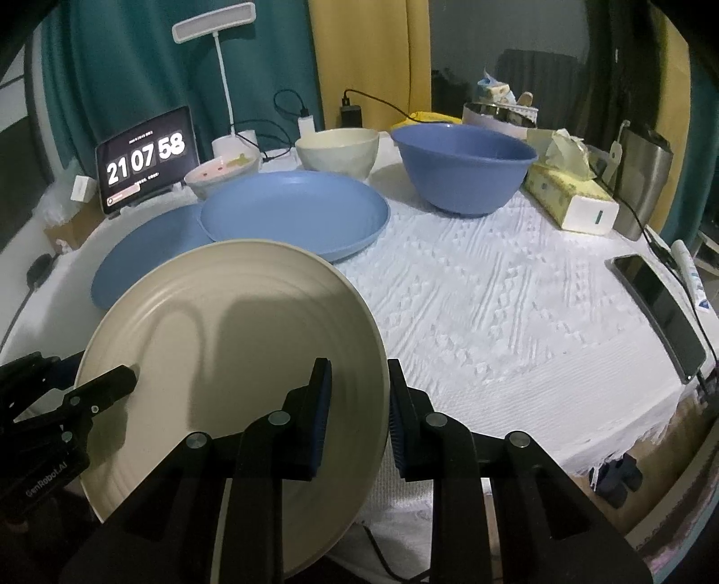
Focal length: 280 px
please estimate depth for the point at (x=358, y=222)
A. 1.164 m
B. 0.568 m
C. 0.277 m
C
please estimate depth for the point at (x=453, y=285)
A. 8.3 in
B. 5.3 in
A
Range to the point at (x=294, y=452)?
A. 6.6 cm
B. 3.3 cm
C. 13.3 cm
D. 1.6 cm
A
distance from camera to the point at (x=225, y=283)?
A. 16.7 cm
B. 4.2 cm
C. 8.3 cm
A
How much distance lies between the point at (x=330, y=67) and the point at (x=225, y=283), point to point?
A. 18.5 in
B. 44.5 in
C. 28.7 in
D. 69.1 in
A
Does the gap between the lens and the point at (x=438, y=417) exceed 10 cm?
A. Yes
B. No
B
